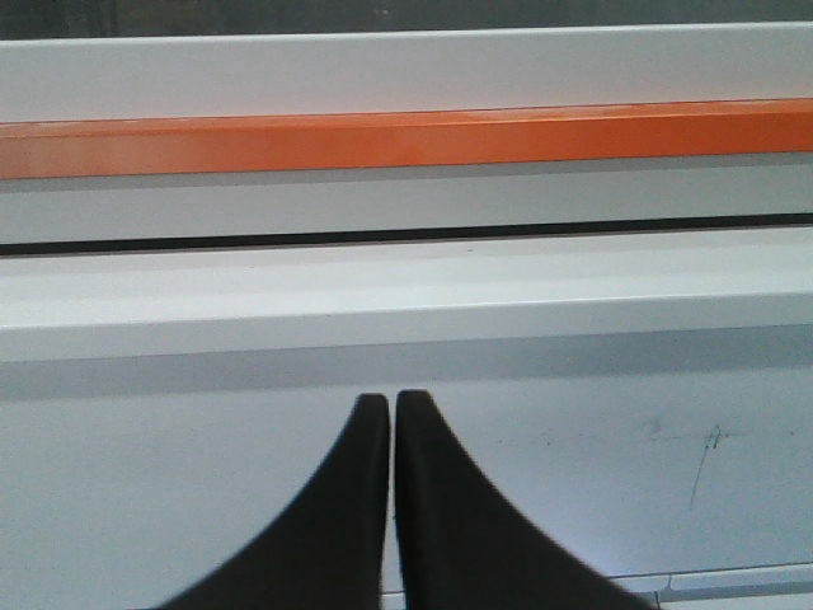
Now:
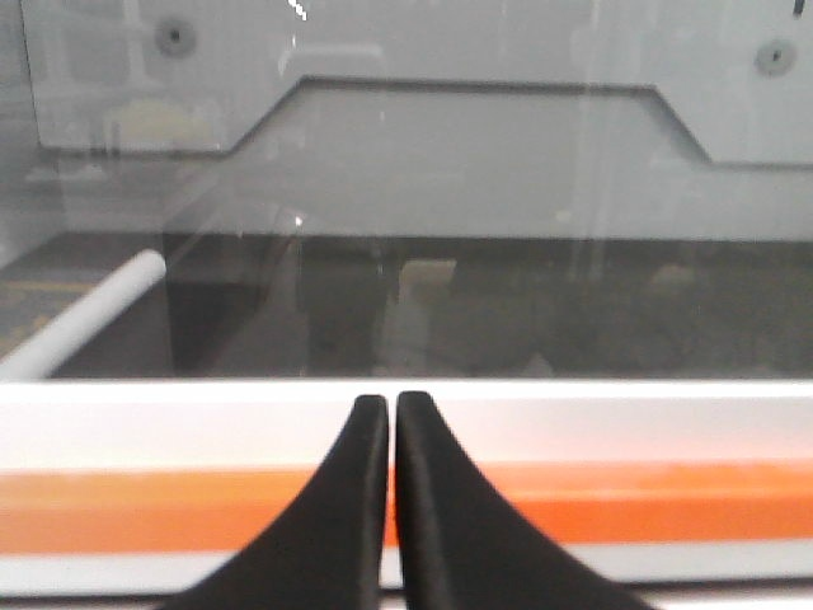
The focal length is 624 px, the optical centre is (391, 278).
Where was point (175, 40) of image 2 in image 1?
out of view
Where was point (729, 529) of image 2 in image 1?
[691, 141]
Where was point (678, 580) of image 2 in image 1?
[650, 216]
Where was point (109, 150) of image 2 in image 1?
out of view
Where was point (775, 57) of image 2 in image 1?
out of view
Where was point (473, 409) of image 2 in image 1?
[474, 46]
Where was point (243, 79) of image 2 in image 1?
out of view
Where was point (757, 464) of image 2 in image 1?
[719, 98]
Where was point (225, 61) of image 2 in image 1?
out of view
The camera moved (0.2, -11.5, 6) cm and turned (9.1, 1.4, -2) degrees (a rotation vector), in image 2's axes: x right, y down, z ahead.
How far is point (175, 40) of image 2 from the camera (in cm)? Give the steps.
In image 1: out of view, so can't triangulate
Depth ≈ 89.0 cm
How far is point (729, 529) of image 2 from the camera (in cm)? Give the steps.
In image 1: (691, 141)
Lens distortion: small
Without the rotation = (691, 141) rotated by (-9.1, -1.4, 2) degrees = (669, 253)
Parallax in y = 253 − 529 = -276 px
Pixels from centre = 253 − 278 = -25 px
Depth = (focal length × move down − pixels from centre × move ahead) ÷ parallax = (624 × (-11.5) − (-25) × 6) ÷ (-276) = (-7176 − (-150)) ÷ (-276) = -7026 ÷ (-276) = 25.5 cm
